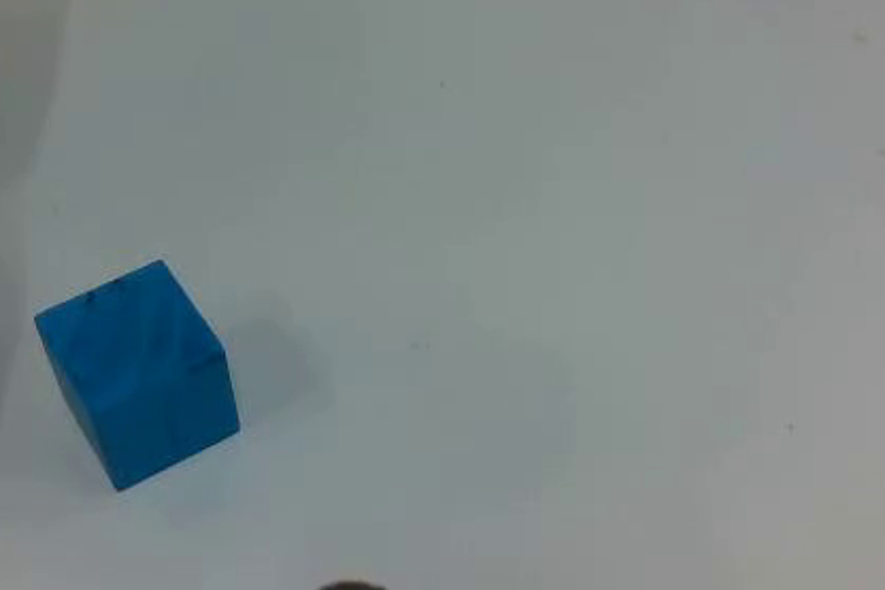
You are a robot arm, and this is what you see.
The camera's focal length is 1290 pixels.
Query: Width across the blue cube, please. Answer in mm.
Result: 52mm.
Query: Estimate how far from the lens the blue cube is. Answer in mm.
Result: 423mm.
